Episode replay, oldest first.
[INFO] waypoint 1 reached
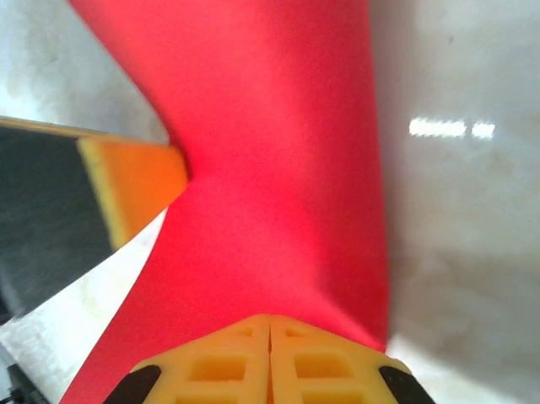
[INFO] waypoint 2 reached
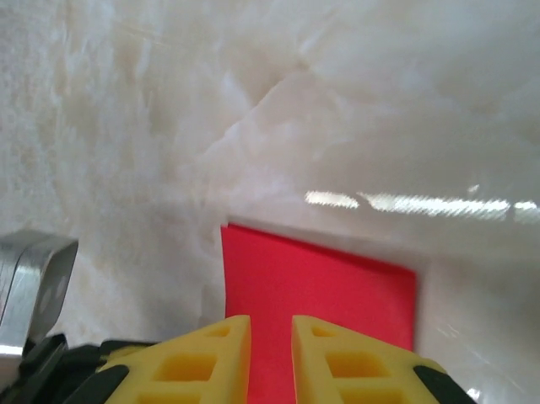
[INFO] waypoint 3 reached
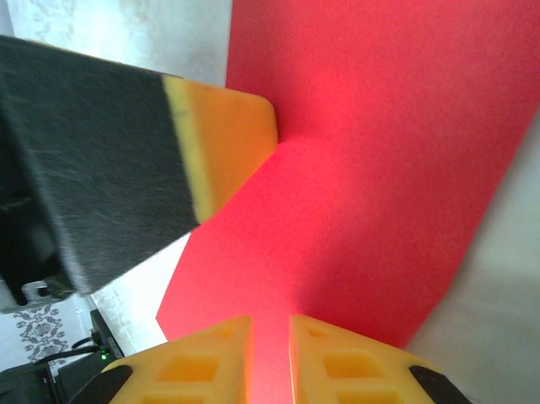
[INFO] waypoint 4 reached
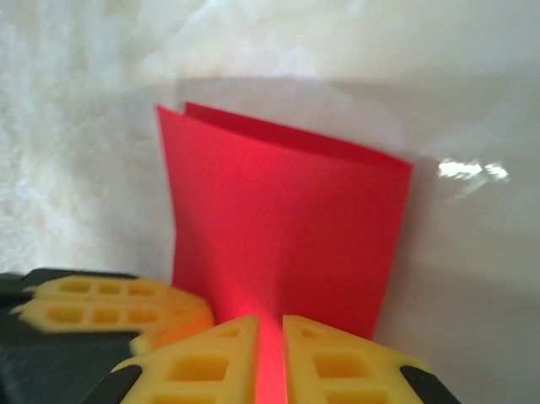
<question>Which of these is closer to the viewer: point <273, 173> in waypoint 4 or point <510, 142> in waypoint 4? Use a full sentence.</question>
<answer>For point <273, 173> in waypoint 4 versus point <510, 142> in waypoint 4, closer to the camera is point <510, 142> in waypoint 4.</answer>
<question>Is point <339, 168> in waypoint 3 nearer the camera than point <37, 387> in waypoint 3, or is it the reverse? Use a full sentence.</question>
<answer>Looking at point <339, 168> in waypoint 3 and point <37, 387> in waypoint 3, what sits nearer the lens is point <339, 168> in waypoint 3.</answer>
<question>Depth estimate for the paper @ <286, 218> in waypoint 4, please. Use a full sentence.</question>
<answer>From the look of it, the paper @ <286, 218> in waypoint 4 is 0.100 m from the camera.</answer>
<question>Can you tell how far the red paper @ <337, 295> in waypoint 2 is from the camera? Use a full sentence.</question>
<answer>Along the camera's viewing axis, the red paper @ <337, 295> in waypoint 2 is 0.128 m out.</answer>
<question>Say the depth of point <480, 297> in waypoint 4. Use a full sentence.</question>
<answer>The scene depth at point <480, 297> in waypoint 4 is 0.074 m.</answer>
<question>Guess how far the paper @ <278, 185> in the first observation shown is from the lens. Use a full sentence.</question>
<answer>Looking through the camera, the paper @ <278, 185> in the first observation shown is about 0.102 m away.</answer>
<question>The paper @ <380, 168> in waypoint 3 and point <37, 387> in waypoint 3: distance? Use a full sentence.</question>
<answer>The segment joining the paper @ <380, 168> in waypoint 3 and point <37, 387> in waypoint 3 has a length of 0.428 m.</answer>
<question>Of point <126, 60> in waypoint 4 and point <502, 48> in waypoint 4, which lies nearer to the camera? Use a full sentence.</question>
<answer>Of point <126, 60> in waypoint 4 and point <502, 48> in waypoint 4, nearest the camera position is point <502, 48> in waypoint 4.</answer>
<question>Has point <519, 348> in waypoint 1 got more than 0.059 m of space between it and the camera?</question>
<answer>yes</answer>
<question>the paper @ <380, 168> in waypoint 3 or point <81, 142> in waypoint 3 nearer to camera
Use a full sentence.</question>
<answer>Between the paper @ <380, 168> in waypoint 3 and point <81, 142> in waypoint 3, the one more in the foreground is point <81, 142> in waypoint 3.</answer>
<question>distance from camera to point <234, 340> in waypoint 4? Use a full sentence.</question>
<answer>The camera's distance to point <234, 340> in waypoint 4 comes out to 0.073 m.</answer>
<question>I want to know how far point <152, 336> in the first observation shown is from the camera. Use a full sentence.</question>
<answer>The z-distance from the camera to point <152, 336> in the first observation shown is 0.173 m.</answer>
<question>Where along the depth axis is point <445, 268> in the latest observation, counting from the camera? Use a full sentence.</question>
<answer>Point <445, 268> in the latest observation lies at roughly 0.078 m from the camera.</answer>
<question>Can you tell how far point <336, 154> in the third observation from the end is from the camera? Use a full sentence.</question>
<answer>Relative to the camera, point <336, 154> in the third observation from the end sits at a depth of 0.124 m.</answer>
